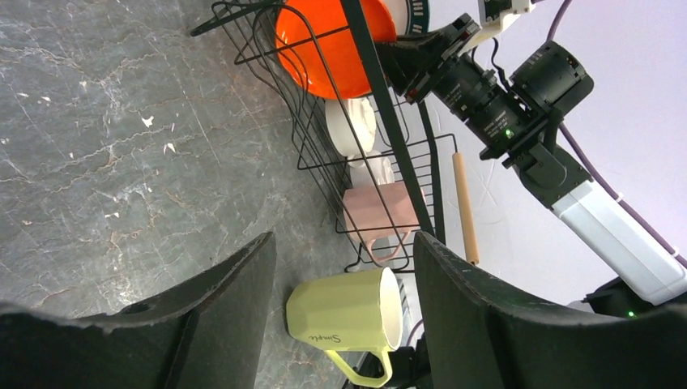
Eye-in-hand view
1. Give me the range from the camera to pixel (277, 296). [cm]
Roughly 37.0 cm.
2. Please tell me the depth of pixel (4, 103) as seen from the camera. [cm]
Roughly 17.8 cm.
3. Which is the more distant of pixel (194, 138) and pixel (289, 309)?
Pixel (289, 309).
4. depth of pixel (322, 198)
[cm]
Roughly 52.1 cm.
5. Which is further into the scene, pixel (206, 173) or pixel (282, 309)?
Pixel (282, 309).
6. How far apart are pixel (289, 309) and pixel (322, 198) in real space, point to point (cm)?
Roughly 19.1 cm.
